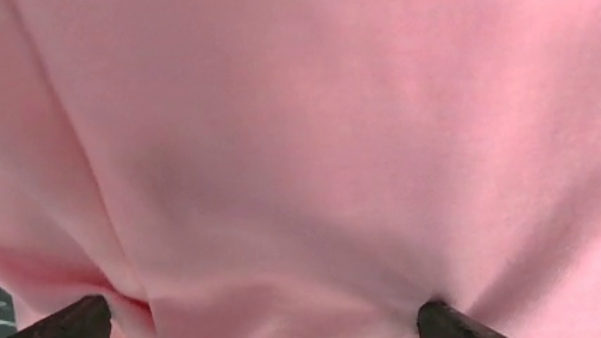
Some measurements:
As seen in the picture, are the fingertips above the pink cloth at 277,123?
Nope.

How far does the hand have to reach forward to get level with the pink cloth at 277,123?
The pink cloth at 277,123: 0.011m.

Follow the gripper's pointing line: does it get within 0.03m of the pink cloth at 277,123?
nope

